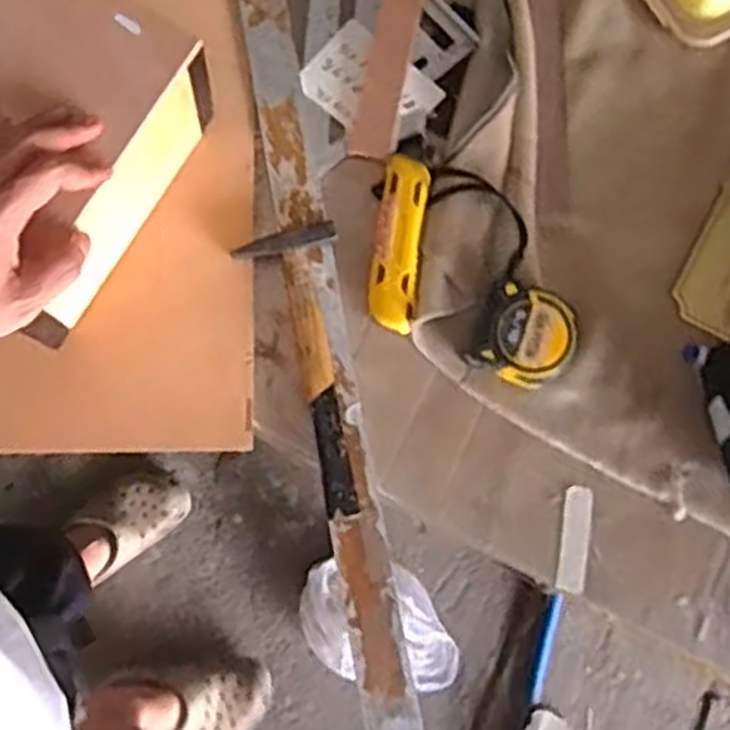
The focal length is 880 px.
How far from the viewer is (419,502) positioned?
63.5 cm

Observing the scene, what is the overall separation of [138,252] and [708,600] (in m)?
0.46

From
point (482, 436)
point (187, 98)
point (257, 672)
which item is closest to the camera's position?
point (187, 98)

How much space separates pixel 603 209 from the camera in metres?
0.68

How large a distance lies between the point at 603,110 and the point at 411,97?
0.15 metres

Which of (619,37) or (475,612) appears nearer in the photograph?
(619,37)

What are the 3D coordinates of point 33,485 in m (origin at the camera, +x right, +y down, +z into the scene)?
(-0.501, 0.182, 1.303)

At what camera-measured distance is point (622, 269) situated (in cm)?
67.5

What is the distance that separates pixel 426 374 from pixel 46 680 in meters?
0.32

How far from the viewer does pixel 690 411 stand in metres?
0.66

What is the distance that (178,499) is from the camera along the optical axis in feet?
4.34

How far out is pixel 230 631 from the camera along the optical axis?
1357 millimetres

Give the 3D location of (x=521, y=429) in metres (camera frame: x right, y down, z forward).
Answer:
(0.109, 0.044, 0.649)

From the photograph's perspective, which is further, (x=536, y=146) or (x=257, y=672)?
(x=257, y=672)

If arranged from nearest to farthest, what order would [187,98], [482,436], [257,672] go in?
[187,98] < [482,436] < [257,672]

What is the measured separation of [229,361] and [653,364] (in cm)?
30.7

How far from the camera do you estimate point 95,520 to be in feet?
4.22

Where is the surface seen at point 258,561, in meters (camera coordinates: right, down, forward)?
(-0.164, 0.296, 1.361)

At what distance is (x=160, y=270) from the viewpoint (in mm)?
625

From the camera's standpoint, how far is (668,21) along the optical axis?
0.69 metres

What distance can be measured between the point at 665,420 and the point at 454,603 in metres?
0.80

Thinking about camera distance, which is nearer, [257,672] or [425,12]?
[425,12]

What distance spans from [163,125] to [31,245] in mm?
138
